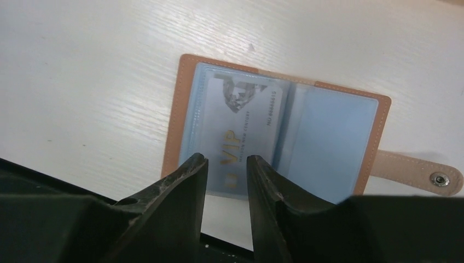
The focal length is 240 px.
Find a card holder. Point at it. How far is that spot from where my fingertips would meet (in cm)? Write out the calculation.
Where the fingertips would meet: pixel (226, 159), depth ≈ 14.9 cm
Card holder: pixel (250, 110), depth ≈ 18.2 cm
Forward = object depth − fingertip depth = 18.2 − 14.9 = 3.3 cm
Right of the fingertips ≈ 1.8 cm
Down from the fingertips ≈ -3.3 cm
Straight-line distance = √(forward² + right² + down²) = √(3.3² + 1.8² + (-3.3)²) = 5.0 cm
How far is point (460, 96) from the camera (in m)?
0.175
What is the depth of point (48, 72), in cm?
18.3
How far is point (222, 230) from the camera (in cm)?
20.2
